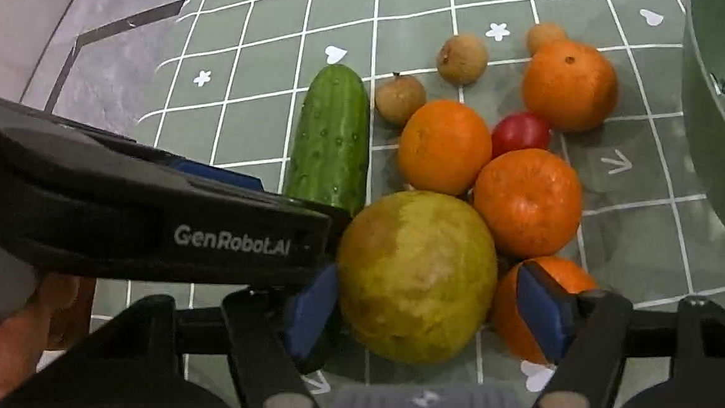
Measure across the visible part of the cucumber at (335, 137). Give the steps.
Physical span ~ 3.5 cm
Endpoints: (296, 132), (369, 143)
Span in pixels = sqrt((369 - 296)**2 + (143 - 132)**2) = 74 px
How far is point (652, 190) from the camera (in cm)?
20.7
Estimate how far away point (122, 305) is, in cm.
22.3
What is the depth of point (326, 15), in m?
0.30
